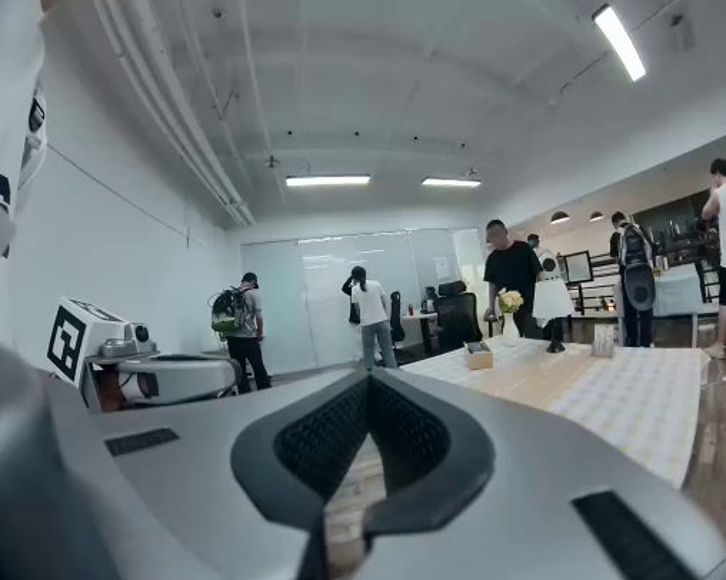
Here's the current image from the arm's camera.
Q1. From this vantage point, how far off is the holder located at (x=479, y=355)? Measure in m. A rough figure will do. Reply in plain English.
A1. Measured from the camera, the holder located at (x=479, y=355) is 0.9 m away.

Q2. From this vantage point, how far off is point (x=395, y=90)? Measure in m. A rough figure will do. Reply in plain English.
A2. Measured from the camera, point (x=395, y=90) is 2.1 m away.

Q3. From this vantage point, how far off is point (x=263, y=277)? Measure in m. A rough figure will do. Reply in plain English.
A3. Measured from the camera, point (x=263, y=277) is 3.7 m away.

